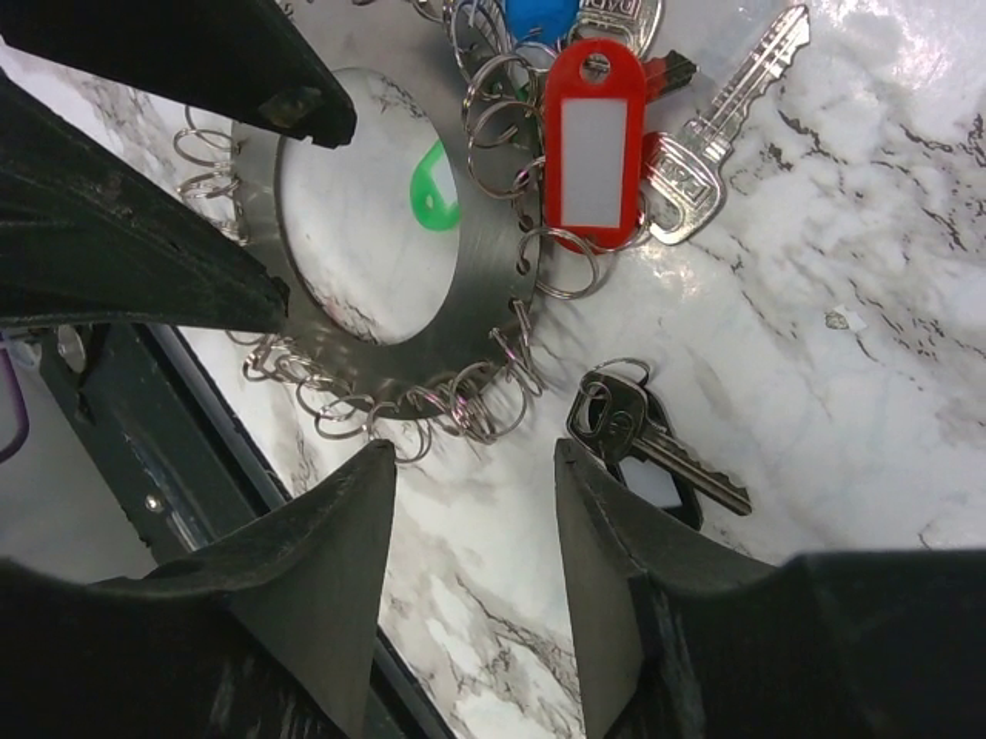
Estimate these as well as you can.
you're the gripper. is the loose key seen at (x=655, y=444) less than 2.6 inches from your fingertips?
Yep.

